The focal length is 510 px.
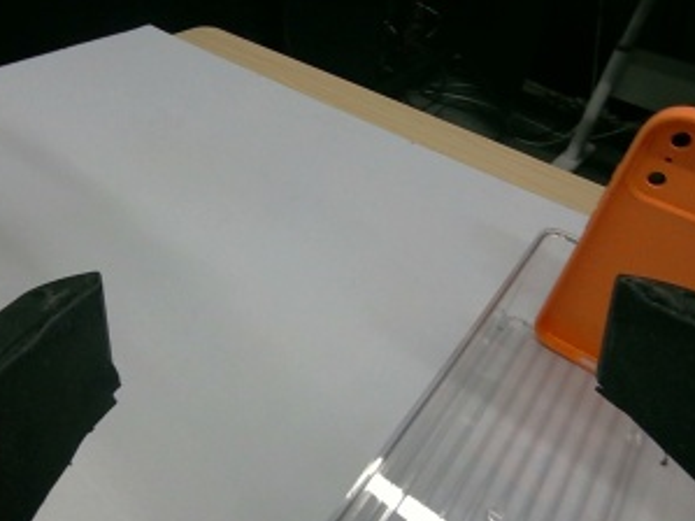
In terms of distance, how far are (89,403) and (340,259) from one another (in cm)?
28.9

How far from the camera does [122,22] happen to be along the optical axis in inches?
48.14

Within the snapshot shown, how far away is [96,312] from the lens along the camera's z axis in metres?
0.074

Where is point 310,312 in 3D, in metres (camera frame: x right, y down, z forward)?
(-0.024, 0.033, 0.321)

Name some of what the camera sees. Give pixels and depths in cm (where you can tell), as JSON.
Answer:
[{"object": "orange phone case", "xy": [675, 233], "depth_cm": 24.7}, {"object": "clear plastic tray", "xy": [514, 443]}]

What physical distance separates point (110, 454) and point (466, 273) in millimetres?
249

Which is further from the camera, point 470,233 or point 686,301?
point 470,233

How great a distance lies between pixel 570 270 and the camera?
0.286m

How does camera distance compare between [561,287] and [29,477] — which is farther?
[561,287]

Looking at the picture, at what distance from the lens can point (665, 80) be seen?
145.9 centimetres

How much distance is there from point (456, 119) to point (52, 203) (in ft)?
5.429

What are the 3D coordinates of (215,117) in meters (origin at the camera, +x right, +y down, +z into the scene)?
(-0.129, -0.139, 0.480)

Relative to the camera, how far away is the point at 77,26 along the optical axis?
1.114m

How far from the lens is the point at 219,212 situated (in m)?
0.380

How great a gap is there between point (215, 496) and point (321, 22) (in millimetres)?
1630

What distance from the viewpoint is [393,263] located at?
36.2 centimetres

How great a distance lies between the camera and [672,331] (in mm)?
78

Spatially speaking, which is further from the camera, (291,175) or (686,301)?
(291,175)
